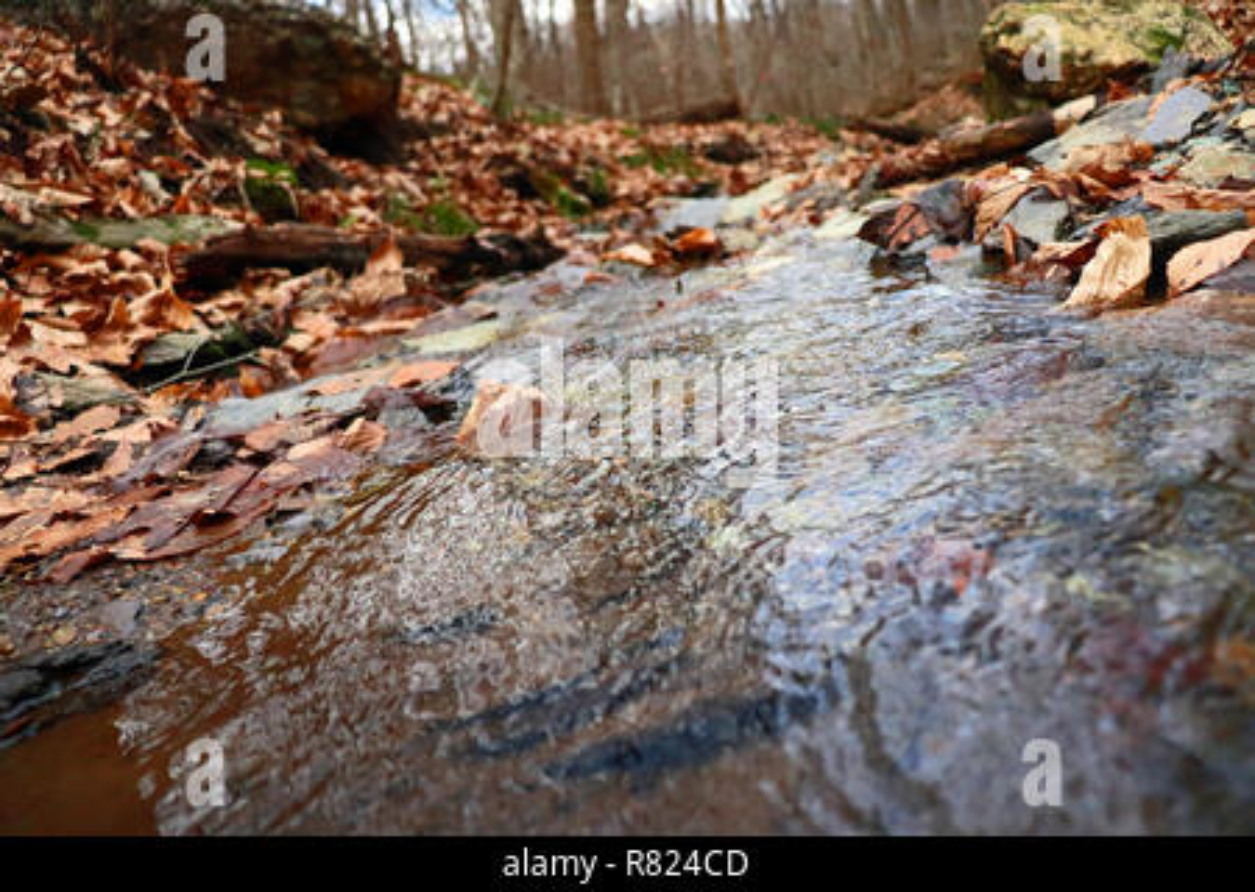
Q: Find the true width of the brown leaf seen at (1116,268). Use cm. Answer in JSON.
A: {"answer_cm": 5.0}
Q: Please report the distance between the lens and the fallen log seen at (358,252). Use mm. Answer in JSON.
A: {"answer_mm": 1493}
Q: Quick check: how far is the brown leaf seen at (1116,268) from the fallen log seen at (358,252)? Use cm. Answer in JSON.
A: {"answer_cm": 121.0}
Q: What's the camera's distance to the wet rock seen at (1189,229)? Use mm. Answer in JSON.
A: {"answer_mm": 727}
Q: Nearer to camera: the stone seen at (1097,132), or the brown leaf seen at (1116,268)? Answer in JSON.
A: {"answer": "brown leaf"}
